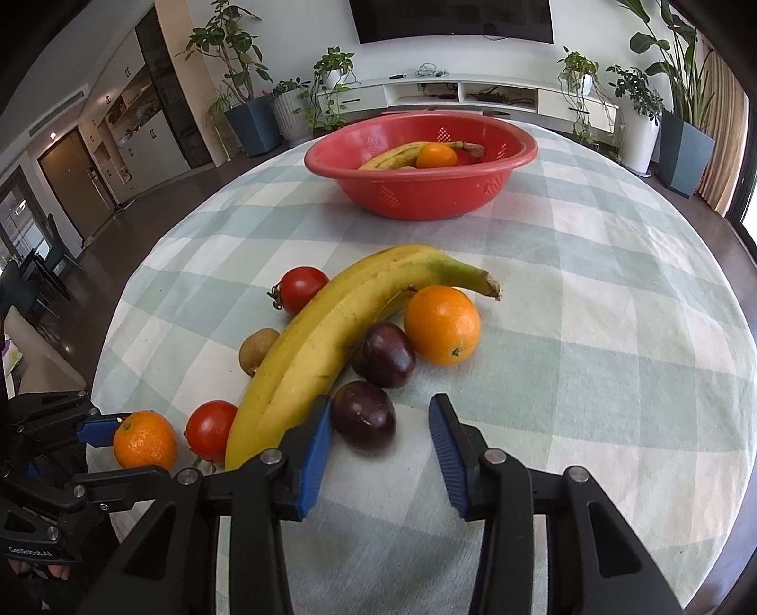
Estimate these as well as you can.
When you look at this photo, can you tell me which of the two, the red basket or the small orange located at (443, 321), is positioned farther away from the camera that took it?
the red basket
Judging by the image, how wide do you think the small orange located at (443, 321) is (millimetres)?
approximately 34 millimetres
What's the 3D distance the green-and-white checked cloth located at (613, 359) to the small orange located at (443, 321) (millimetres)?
approximately 102 millimetres
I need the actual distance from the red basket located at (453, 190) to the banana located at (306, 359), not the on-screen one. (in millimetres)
approximately 139 millimetres
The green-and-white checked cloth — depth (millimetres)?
approximately 119 millimetres
